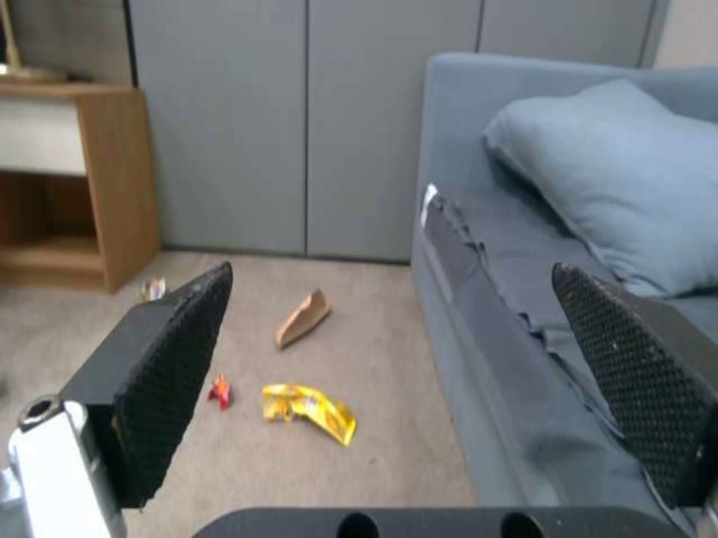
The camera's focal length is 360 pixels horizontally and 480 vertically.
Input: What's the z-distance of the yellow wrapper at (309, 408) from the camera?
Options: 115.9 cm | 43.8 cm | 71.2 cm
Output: 71.2 cm
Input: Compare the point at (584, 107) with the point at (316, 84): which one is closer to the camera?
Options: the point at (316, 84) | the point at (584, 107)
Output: the point at (584, 107)
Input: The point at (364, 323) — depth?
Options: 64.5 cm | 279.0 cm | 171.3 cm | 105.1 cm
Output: 105.1 cm
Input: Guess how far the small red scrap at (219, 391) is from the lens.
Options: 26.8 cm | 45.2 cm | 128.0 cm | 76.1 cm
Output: 76.1 cm
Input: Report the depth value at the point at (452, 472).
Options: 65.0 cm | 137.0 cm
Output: 65.0 cm
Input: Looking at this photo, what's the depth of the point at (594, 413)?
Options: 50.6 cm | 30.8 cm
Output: 30.8 cm
